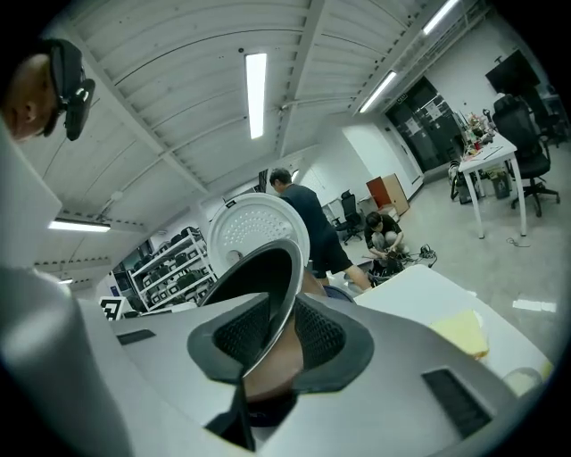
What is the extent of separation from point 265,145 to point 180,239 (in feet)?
8.936

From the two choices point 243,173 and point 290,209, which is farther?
point 243,173

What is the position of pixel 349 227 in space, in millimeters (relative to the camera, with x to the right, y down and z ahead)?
(1470, 17, 2852)

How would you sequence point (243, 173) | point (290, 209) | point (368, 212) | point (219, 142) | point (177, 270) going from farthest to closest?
point (243, 173), point (368, 212), point (177, 270), point (219, 142), point (290, 209)

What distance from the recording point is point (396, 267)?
1196mm

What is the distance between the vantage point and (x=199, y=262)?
2.497 metres

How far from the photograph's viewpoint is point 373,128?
269.0 cm

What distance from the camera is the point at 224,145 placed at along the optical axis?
2.085m

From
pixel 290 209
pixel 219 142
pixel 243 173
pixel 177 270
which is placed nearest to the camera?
pixel 290 209

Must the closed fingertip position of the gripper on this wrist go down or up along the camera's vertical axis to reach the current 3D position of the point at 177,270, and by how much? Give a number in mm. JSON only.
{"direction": "down", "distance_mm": 826}

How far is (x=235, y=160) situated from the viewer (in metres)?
2.685

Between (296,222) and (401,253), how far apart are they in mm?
1848

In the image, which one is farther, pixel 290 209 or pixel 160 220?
pixel 160 220

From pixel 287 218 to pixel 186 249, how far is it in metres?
3.004

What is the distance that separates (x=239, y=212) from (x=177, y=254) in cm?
320.2

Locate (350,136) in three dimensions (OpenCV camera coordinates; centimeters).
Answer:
(150.7, -205.1, 254.8)

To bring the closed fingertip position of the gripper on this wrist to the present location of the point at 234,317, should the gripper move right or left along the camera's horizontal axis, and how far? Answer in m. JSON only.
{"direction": "left", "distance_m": 0.022}

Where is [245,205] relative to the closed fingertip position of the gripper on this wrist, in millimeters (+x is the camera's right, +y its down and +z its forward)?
(-88, -105, 221)

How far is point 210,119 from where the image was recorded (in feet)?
4.665

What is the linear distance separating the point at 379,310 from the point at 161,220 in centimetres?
409.6

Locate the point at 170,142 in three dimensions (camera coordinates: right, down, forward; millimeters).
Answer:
(-1558, -1161, 1354)

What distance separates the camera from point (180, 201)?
2761 mm

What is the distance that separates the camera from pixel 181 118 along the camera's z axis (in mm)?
1146

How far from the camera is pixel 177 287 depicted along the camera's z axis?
2.257 m

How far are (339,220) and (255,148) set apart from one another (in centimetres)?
260.8

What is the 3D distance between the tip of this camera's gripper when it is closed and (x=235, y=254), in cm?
25.0

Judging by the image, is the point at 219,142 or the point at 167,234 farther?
the point at 167,234
